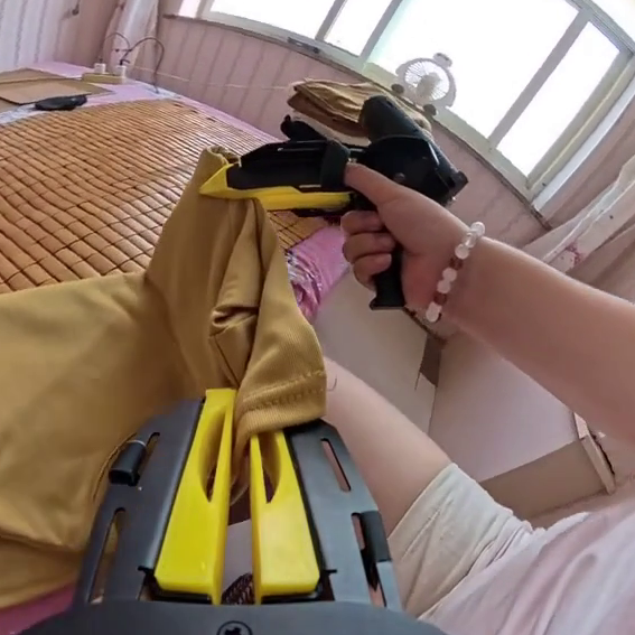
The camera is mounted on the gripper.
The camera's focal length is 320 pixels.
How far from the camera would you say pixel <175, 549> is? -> 5 centimetres
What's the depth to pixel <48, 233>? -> 38 centimetres
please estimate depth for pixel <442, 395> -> 163 centimetres
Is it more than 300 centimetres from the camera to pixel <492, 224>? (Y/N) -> N
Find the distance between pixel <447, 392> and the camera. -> 162 centimetres
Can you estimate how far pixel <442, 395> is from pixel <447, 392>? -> 3 centimetres
